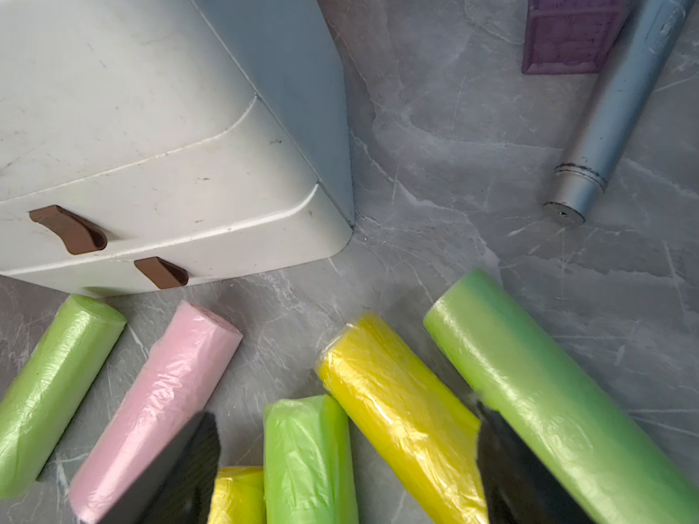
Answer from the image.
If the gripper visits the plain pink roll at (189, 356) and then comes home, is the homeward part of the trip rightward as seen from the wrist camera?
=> Yes.
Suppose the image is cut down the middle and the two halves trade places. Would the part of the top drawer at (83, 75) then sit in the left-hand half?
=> No.
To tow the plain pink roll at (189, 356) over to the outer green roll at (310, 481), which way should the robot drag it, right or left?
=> Right.
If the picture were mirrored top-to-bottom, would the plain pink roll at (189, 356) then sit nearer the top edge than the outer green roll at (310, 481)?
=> No.
